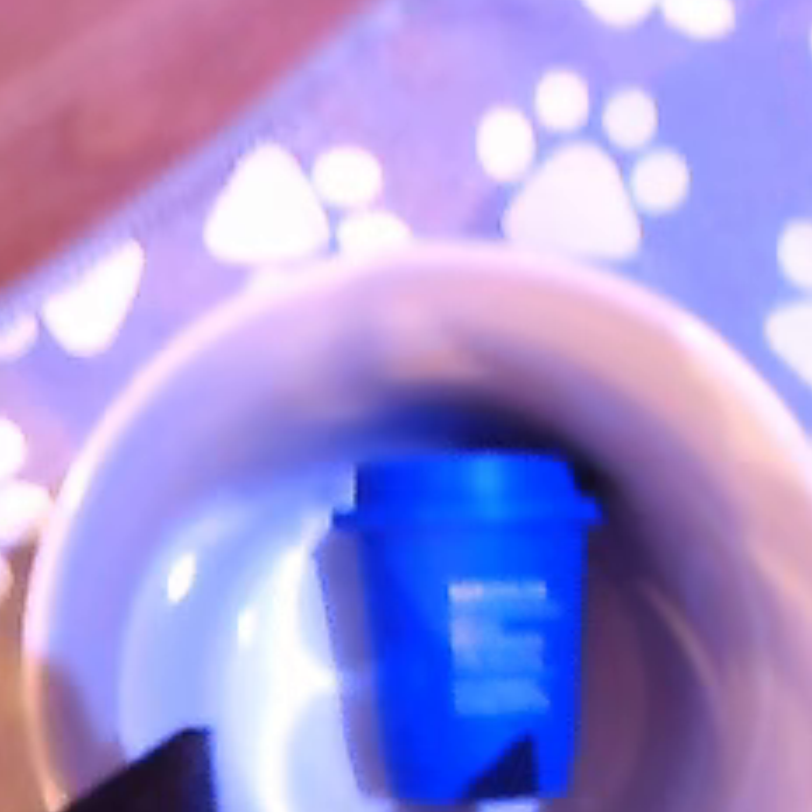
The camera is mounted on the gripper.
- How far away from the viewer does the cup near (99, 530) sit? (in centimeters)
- About 15.8 cm from the camera.
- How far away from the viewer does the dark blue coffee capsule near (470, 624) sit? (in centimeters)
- About 19.4 cm from the camera.
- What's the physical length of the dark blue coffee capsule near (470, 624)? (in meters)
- It's 0.045 m long.
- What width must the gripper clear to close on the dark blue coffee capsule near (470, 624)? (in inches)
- 1.1 in
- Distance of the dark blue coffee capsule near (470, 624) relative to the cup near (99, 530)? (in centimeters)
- I get 5.4 cm.
